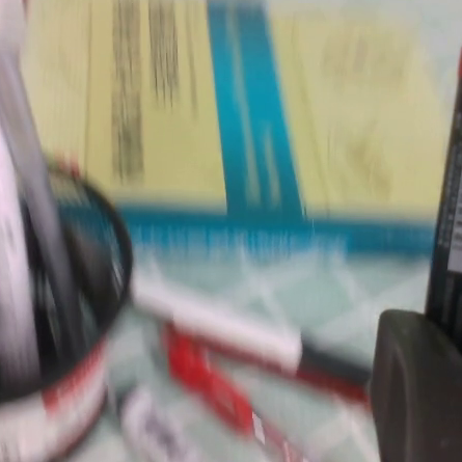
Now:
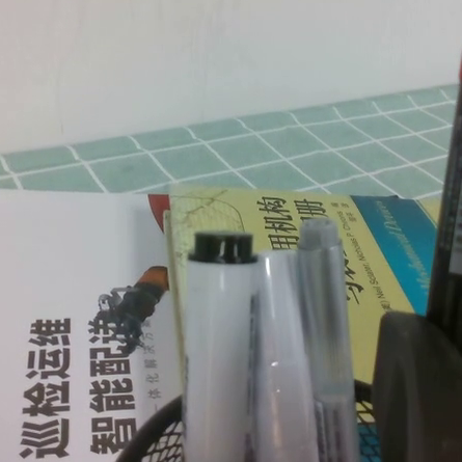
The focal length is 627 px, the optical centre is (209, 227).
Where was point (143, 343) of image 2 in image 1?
out of view
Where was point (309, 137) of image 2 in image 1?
out of view
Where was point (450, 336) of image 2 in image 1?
on the gripper
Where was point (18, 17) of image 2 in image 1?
out of view
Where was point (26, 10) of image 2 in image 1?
out of view
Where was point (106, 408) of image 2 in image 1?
out of view
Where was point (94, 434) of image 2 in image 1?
out of view
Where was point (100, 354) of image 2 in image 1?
out of view
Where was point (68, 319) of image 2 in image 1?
out of view
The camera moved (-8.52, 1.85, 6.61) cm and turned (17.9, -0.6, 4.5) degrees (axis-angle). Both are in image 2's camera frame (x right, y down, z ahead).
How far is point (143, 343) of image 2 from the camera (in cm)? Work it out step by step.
Match in image 1: out of view, so can't triangulate
Depth by eye ≈ 28.8 cm
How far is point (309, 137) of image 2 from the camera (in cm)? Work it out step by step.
Match in image 1: out of view, so can't triangulate
Depth by eye ≈ 47.2 cm
